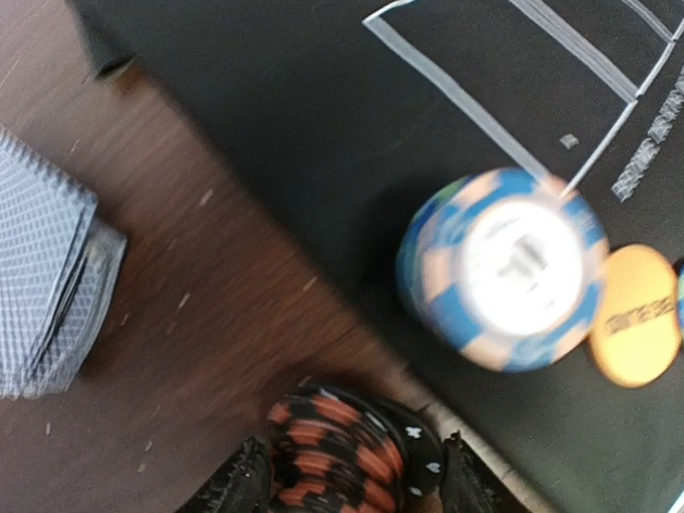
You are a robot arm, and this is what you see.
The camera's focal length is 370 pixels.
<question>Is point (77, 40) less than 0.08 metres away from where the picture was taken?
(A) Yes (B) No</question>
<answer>B</answer>
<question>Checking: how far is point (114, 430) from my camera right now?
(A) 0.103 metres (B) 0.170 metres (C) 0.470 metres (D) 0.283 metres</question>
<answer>A</answer>
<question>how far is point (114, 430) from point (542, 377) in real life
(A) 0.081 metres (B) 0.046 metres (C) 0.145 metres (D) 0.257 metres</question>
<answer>C</answer>
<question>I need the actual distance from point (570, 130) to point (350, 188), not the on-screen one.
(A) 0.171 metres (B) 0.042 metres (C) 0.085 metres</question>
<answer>C</answer>
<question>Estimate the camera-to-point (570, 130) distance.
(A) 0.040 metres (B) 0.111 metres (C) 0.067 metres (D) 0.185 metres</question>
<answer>B</answer>
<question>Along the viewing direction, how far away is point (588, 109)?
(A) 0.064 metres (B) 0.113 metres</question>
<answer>B</answer>
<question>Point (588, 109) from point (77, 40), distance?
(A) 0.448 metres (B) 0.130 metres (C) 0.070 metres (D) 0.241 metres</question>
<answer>D</answer>
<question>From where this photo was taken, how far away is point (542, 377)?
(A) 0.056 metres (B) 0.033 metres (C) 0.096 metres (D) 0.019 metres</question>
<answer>C</answer>
